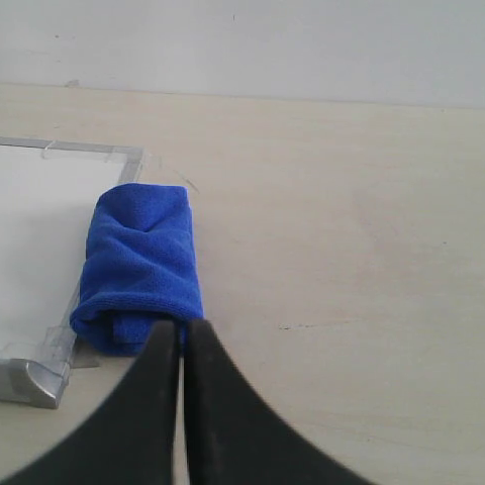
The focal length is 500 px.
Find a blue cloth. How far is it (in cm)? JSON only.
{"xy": [139, 280], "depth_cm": 30.3}
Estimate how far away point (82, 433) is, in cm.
7.1
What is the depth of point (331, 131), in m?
0.579
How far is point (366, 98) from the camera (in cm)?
63.8
